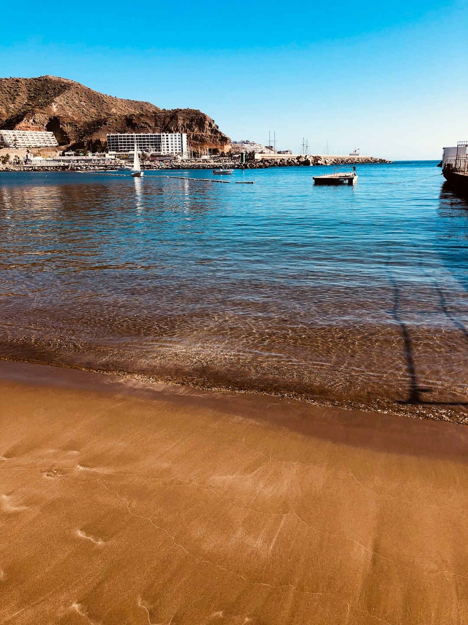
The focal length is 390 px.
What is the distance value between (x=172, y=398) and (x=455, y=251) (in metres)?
15.2

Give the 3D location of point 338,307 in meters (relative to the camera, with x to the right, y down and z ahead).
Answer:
(2.45, -0.11, 9.11)

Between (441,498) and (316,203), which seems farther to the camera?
(316,203)

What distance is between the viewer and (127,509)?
3.32 m

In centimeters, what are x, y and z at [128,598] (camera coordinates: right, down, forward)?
(-72, 195, 265)

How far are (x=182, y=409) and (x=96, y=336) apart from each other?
11.1 feet

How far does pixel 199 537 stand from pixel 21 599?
1.27m

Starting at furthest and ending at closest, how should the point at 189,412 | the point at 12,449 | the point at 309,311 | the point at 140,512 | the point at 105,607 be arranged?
the point at 309,311 → the point at 189,412 → the point at 12,449 → the point at 140,512 → the point at 105,607

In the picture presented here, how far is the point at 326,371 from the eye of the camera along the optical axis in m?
6.11

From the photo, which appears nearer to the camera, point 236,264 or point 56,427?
point 56,427

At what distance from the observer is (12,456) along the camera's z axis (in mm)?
3980

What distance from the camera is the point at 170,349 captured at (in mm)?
6898

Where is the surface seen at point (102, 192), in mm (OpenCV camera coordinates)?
(-18080, -16532, 53531)

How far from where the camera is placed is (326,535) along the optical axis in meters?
3.11

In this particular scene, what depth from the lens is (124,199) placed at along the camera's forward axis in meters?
43.3

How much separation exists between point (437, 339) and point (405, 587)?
5.41m

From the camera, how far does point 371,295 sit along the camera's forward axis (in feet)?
32.9

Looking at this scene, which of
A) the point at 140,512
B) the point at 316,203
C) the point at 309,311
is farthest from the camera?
the point at 316,203

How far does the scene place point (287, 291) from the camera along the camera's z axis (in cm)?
1045

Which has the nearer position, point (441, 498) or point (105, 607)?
point (105, 607)

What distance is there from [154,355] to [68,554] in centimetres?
386

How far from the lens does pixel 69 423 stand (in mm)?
4590

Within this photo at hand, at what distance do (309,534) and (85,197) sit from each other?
4709 cm
